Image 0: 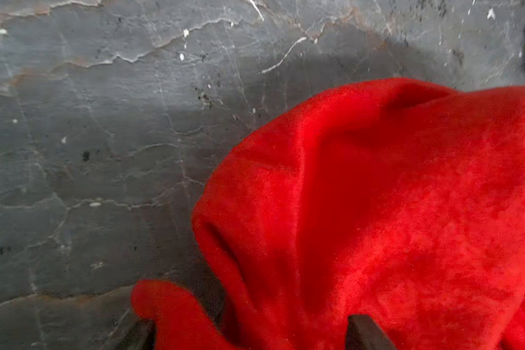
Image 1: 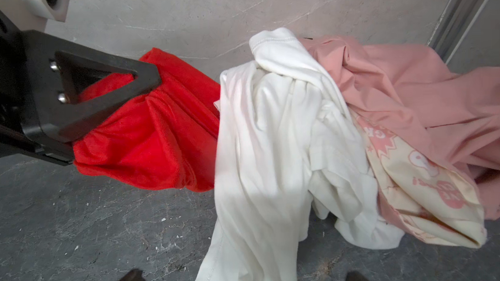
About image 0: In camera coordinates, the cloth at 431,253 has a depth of eleven centimetres.
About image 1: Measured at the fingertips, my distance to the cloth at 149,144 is twelve centimetres.
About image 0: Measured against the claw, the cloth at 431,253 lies right.
